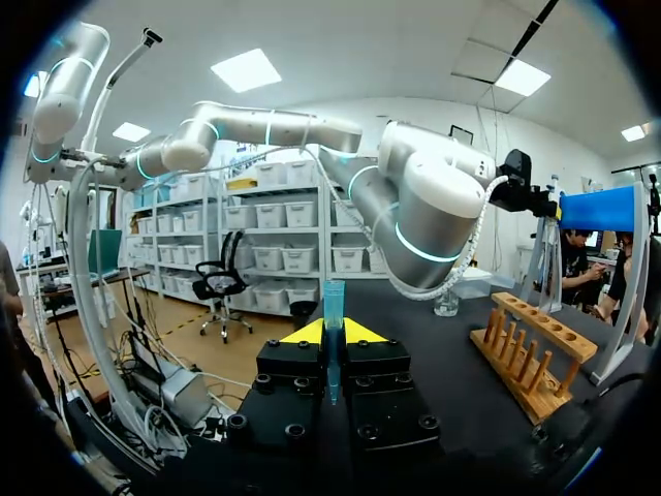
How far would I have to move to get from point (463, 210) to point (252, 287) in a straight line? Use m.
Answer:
Approximately 2.25 m
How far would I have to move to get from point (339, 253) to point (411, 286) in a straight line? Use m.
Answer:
Approximately 1.66 m
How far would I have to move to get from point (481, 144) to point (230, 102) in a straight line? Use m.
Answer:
Approximately 3.32 m
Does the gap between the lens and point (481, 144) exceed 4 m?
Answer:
No
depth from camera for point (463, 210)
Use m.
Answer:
Approximately 0.21 m
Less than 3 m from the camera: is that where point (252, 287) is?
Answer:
Yes
